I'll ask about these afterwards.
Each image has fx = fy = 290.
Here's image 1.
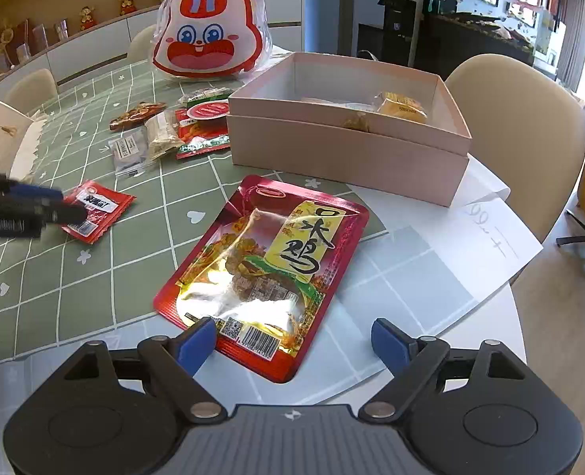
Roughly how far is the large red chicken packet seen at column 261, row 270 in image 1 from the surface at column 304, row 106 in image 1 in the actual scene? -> The vector from the large red chicken packet seen at column 261, row 270 in image 1 to the surface at column 304, row 106 in image 1 has a length of 12.8 cm.
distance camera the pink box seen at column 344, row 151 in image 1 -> The pink box seen at column 344, row 151 in image 1 has a depth from the camera of 22.4 cm.
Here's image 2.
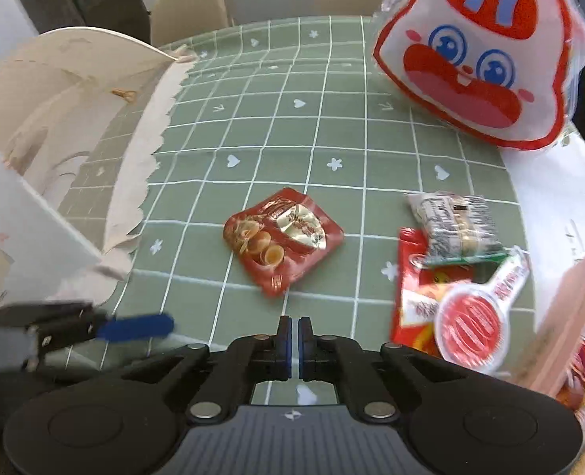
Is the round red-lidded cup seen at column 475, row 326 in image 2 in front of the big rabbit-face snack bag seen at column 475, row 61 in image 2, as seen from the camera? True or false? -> True.
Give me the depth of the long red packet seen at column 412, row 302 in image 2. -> Along the camera's viewing axis, the long red packet seen at column 412, row 302 in image 2 is 18.2 cm out.
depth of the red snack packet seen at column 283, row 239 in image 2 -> The red snack packet seen at column 283, row 239 in image 2 appears at a camera distance of 21.1 cm.
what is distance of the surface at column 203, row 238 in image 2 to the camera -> Relative to the camera, the surface at column 203, row 238 in image 2 sits at a depth of 24.3 cm.
